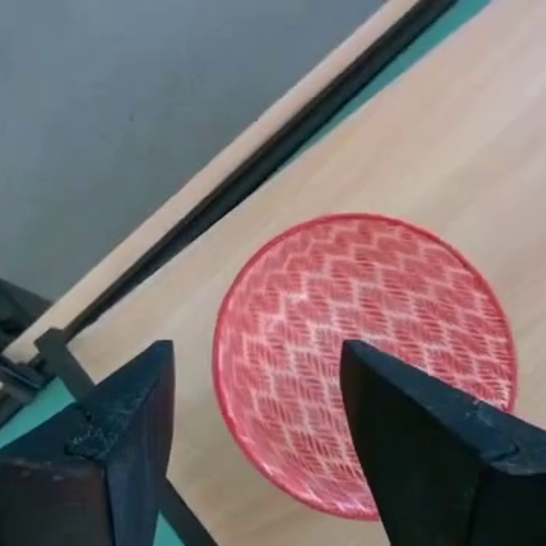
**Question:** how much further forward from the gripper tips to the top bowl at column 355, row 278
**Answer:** Roughly 7.1 centimeters.

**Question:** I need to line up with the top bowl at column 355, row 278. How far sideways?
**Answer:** Right 4.1 centimeters.

